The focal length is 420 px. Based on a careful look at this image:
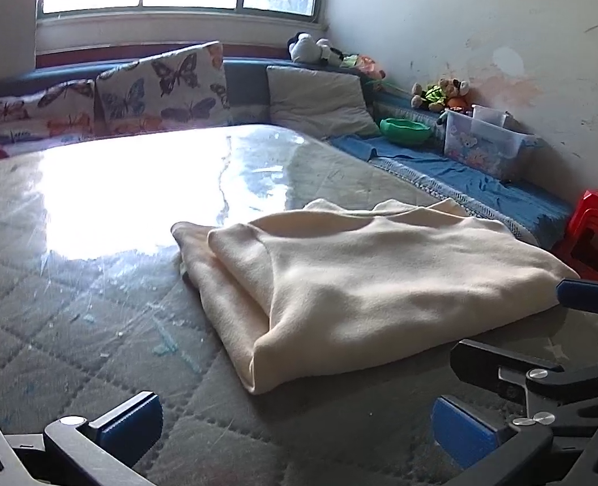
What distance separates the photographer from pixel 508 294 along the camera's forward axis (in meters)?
0.24

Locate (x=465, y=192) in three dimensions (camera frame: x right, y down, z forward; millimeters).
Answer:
(629, -202, 1504)

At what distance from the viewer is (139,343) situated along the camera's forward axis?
7.93 inches

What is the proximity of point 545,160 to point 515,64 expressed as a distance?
50.1 centimetres

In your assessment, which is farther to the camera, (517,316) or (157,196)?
(157,196)

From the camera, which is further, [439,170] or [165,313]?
[439,170]

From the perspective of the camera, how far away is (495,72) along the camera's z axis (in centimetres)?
186.3

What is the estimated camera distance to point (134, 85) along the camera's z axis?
1601 mm

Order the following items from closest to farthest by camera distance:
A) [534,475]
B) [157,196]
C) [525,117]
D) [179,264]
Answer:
1. [534,475]
2. [179,264]
3. [157,196]
4. [525,117]

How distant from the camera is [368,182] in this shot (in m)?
0.47

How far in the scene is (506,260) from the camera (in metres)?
0.29

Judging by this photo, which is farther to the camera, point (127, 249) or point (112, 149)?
point (112, 149)

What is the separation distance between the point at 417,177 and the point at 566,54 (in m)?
1.00

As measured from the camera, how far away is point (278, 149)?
1.850 ft

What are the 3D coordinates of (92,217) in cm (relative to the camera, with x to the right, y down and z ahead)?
(-17.4, -2.5, 32.5)

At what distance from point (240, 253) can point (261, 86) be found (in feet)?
6.39

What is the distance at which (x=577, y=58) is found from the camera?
1.48 metres

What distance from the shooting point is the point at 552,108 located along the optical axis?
1650mm

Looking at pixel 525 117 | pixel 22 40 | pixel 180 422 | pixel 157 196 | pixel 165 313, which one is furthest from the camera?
pixel 525 117

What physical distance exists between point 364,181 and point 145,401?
15.63 inches

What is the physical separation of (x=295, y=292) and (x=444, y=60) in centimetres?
231.9

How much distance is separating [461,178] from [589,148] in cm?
66.8

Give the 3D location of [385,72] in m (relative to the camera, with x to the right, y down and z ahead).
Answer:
(0.539, -1.089, 2.475)
